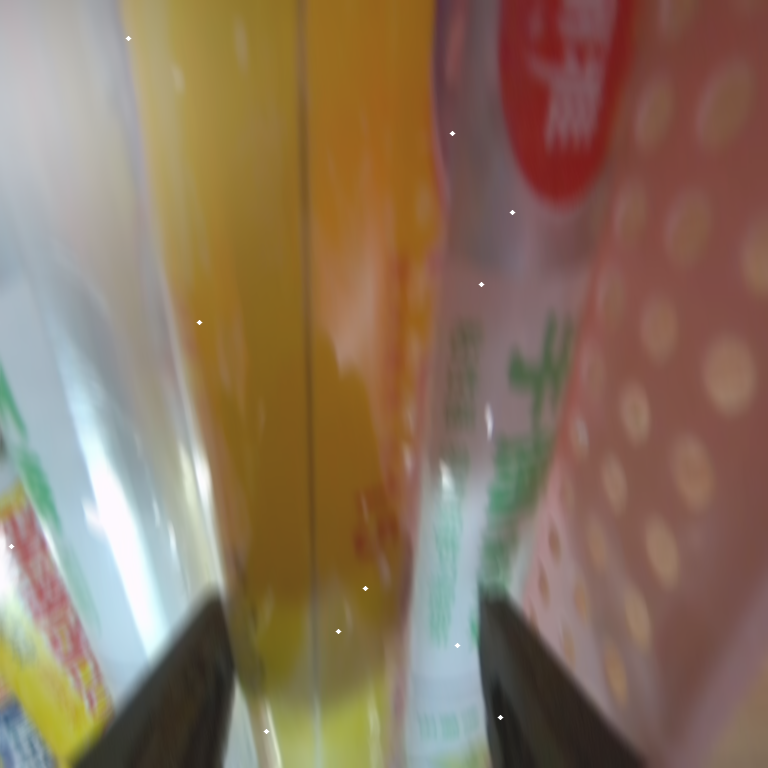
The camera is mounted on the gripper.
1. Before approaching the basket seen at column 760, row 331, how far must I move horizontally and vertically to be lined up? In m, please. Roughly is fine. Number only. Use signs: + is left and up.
(-0.05, 0.07)
